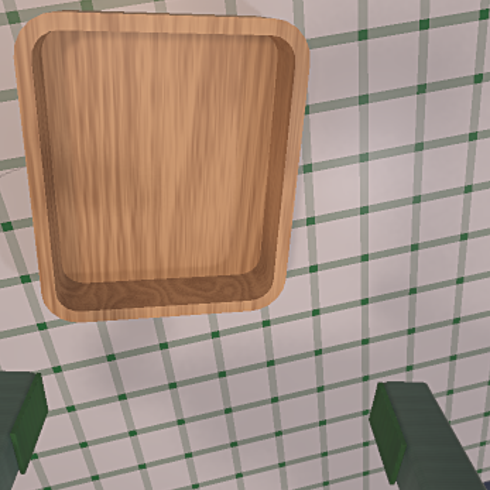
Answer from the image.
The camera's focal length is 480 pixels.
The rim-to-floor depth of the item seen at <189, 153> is 0.016 m.
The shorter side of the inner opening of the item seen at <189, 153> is 0.064 m.
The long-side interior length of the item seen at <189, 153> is 0.078 m.
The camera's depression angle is 59 deg.
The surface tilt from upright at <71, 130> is 90 deg.
